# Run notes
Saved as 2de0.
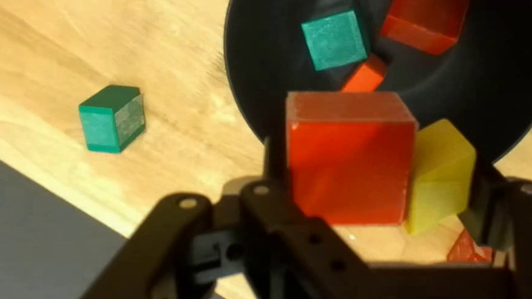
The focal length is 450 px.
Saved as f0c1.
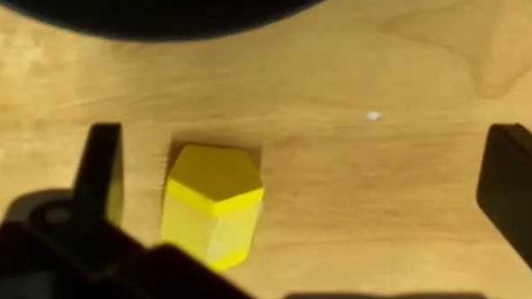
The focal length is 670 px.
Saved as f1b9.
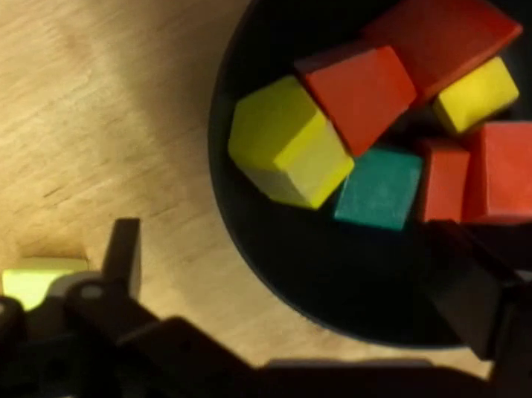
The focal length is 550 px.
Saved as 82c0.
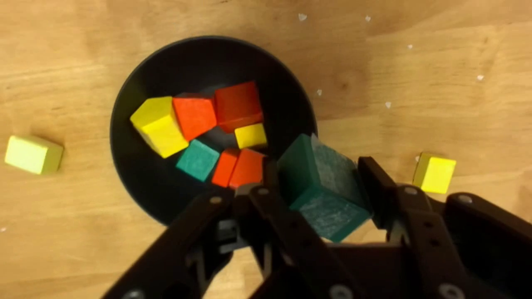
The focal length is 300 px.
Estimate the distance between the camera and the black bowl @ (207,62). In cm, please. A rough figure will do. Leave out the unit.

27

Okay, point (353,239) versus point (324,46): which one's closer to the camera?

point (324,46)

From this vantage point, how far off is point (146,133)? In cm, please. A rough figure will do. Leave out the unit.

26

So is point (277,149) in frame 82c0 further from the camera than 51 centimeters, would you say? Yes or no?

No

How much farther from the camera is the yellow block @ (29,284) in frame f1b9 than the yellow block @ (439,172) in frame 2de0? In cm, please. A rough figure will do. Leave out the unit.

11

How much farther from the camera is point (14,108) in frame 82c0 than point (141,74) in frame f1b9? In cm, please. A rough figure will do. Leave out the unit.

6

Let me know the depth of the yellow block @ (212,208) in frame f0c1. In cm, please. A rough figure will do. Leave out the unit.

25

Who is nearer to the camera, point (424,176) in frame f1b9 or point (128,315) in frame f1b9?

point (128,315) in frame f1b9

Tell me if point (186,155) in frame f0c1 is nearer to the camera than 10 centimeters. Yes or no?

No

